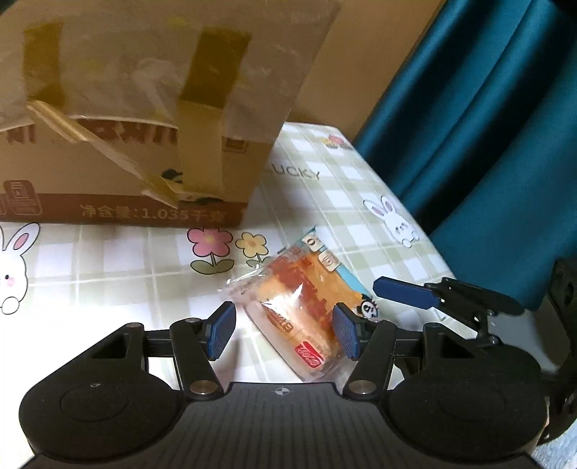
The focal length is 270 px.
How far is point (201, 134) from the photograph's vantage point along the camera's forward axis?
0.496 ft

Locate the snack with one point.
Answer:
(299,307)

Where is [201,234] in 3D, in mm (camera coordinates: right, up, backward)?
(-72, 7, -211)

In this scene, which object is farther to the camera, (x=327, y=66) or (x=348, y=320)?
(x=327, y=66)

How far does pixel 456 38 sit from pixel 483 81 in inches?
4.66

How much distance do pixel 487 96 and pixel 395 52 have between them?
0.217m

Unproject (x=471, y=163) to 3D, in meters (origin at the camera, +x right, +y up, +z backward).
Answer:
(0.369, 0.163, -0.448)

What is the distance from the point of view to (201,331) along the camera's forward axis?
96 mm

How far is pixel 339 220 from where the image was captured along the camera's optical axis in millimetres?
289

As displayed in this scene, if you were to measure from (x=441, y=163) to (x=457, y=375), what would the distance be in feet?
1.833

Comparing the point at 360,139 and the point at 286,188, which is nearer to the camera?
the point at 286,188

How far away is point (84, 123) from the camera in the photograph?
4.48 inches

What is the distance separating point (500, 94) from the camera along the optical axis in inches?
13.34

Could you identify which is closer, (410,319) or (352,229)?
(410,319)

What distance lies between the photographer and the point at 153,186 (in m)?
0.171

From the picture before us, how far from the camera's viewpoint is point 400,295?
20.7 cm

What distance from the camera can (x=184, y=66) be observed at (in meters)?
0.113

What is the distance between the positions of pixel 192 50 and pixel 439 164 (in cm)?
54.6
